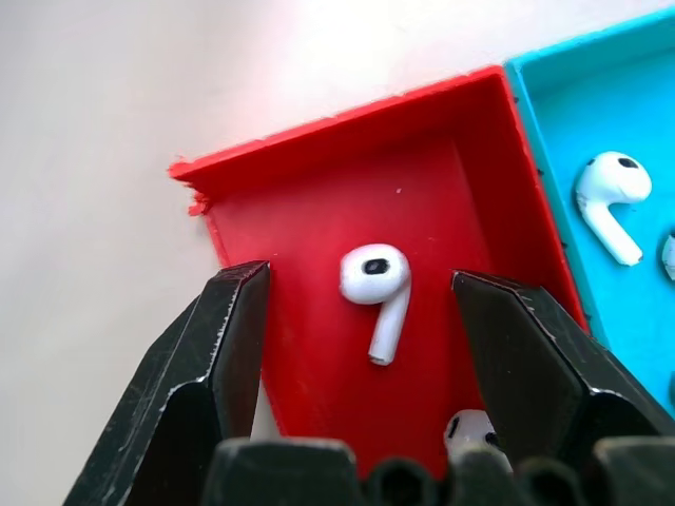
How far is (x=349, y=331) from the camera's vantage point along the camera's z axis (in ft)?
0.345

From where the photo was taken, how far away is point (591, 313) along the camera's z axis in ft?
0.280

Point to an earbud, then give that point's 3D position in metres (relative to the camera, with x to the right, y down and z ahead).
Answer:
(377, 294), at (0.010, 0.010, 0.098)

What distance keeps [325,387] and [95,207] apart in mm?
75

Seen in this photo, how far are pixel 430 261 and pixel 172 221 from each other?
0.067 m

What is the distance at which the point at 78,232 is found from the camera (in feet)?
0.350

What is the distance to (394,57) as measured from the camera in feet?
0.365

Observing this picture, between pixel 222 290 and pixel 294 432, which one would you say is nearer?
pixel 222 290

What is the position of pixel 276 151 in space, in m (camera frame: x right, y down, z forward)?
(-0.011, -0.021, 0.085)

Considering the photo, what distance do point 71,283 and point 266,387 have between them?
0.057 meters

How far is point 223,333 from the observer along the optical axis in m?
0.065

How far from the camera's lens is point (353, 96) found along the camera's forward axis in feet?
0.362

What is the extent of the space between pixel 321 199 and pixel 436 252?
3.2 cm

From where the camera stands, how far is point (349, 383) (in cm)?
10.5

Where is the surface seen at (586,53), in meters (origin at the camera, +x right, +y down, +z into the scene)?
(0.058, -0.046, 0.094)

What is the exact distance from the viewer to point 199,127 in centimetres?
10.9

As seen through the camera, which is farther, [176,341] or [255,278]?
[255,278]
